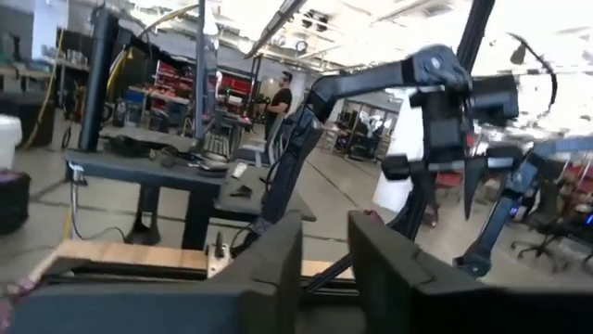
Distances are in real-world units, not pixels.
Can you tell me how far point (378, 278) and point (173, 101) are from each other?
4.474m

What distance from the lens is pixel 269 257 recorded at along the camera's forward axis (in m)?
0.068

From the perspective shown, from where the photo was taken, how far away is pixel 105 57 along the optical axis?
0.838 meters

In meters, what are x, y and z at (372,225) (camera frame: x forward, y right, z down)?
(0.090, 0.022, 0.017)

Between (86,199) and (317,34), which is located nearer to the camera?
(86,199)

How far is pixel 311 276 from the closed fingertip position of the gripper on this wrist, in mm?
710

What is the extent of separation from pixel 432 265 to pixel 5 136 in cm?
309.4

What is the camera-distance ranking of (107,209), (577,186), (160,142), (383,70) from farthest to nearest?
(577,186), (107,209), (160,142), (383,70)

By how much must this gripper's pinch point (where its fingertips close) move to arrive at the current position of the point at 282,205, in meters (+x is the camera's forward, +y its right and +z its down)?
(0.515, -0.046, 0.054)

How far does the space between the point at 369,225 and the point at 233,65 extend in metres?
5.258

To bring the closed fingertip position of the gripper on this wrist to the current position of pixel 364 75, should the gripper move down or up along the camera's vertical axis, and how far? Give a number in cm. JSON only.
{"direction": "up", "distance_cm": 18.1}

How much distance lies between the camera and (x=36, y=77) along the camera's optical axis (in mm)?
4136

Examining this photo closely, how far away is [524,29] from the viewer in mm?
3708

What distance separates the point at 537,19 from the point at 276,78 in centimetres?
362.6

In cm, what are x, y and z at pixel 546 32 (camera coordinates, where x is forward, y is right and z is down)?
(367.5, 305.5, -169.4)

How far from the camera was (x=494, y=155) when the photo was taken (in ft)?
1.427

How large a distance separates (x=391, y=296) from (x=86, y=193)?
10.965 ft

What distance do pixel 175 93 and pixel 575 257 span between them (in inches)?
233.92

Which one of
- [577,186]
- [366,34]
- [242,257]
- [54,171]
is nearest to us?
[242,257]

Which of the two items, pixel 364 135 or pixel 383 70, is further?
pixel 364 135

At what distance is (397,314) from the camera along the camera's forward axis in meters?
0.066

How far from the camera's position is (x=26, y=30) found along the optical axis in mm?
4123

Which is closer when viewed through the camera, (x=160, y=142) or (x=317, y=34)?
(x=160, y=142)

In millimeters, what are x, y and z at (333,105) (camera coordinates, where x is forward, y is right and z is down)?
(563, 63, -121)

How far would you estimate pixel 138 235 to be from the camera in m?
2.217

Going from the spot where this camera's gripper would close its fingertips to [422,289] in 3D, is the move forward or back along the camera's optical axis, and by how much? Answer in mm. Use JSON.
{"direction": "back", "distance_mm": 53}

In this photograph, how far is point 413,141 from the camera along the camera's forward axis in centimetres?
424.4
